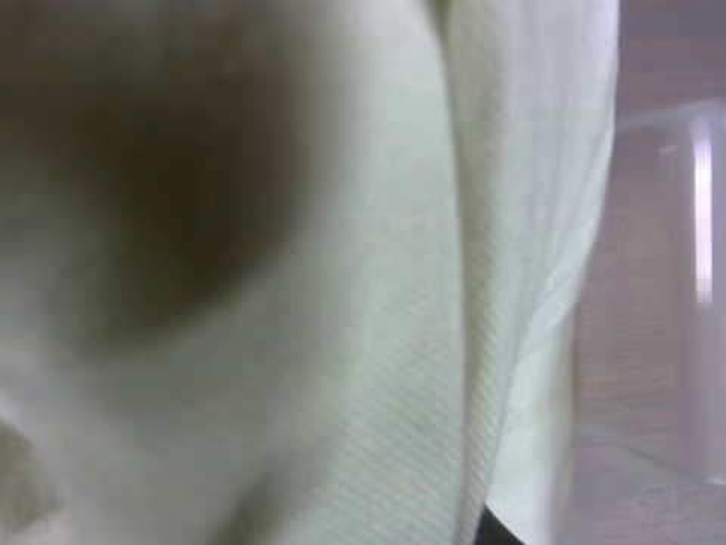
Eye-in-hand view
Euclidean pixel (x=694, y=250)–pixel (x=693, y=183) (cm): 2.9
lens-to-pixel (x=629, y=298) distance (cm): 22.1
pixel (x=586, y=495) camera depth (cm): 22.4
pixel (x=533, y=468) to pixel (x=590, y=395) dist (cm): 4.1
